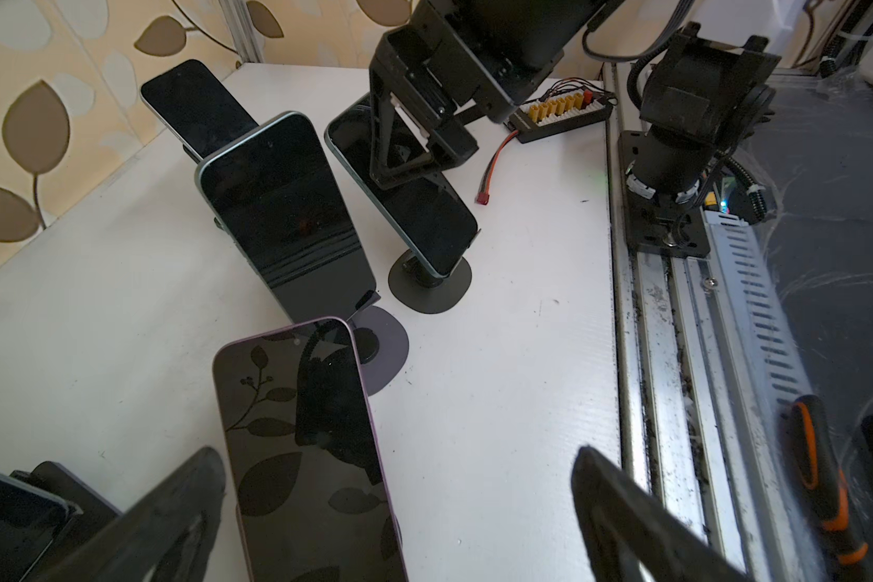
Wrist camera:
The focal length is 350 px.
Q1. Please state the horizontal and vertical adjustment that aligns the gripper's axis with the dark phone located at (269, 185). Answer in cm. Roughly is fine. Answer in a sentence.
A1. The in-plane displacement from the gripper axis to the dark phone located at (269, 185) amounts to 7 centimetres to the left and 4 centimetres up.

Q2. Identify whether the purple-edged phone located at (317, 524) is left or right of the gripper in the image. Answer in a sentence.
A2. In this image, the purple-edged phone located at (317, 524) sits on the gripper's left.

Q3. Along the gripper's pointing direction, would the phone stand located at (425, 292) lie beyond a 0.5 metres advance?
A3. no

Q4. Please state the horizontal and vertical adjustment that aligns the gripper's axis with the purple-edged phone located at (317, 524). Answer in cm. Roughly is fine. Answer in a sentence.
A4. In the gripper's frame, pointing the fingers straight at the purple-edged phone located at (317, 524) calls for a shift of 4 centimetres to the left and 9 centimetres down.

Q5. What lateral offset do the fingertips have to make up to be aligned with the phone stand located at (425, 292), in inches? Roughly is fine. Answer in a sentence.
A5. The side-to-side move that centers the gripper on the phone stand located at (425, 292) is 1 inch to the right.

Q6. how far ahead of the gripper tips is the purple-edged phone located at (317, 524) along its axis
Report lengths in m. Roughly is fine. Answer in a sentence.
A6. The remaining forward travel before the fingers are even with the purple-edged phone located at (317, 524) is 0.03 metres.

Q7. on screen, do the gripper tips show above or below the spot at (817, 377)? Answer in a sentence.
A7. In the photo, the gripper tips are below the spot at (817, 377).

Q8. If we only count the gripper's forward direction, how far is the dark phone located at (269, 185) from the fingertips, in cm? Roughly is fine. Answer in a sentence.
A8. Along the gripper's pointing direction, the dark phone located at (269, 185) lies ahead of the fingertips by 13 centimetres.

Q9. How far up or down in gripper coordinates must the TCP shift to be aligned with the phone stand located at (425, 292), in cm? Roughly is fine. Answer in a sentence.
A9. In the gripper frame, the vertical correction needed to align with the phone stand located at (425, 292) is 9 centimetres down.

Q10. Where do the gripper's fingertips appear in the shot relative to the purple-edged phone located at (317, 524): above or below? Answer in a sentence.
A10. In the shot, the gripper's fingertips are above the purple-edged phone located at (317, 524).

